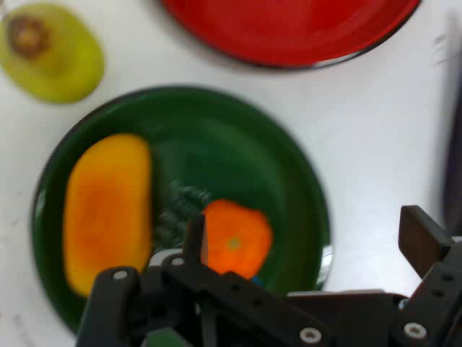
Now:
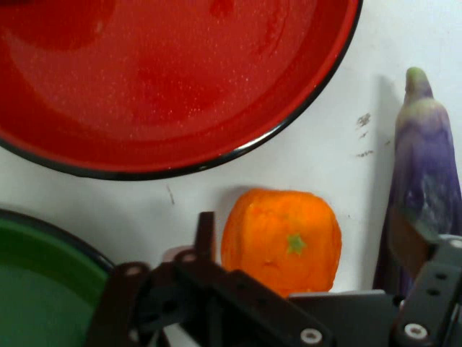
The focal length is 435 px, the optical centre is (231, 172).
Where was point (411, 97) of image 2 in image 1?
out of view
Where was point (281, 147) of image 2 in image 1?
[380, 58]
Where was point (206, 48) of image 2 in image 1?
out of view
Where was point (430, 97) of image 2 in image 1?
out of view
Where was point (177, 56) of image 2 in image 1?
out of view
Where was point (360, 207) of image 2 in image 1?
[435, 100]
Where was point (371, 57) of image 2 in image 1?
out of view
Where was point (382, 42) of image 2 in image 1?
out of view
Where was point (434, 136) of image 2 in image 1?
out of view
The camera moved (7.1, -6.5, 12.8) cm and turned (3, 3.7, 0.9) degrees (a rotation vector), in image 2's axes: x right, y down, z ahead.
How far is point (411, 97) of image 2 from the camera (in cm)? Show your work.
Same point in image 1: out of view, so can't triangulate
Estimated depth ≈ 25.4 cm
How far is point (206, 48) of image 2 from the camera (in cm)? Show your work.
Same point in image 1: out of view, so can't triangulate
Estimated depth ≈ 26.1 cm
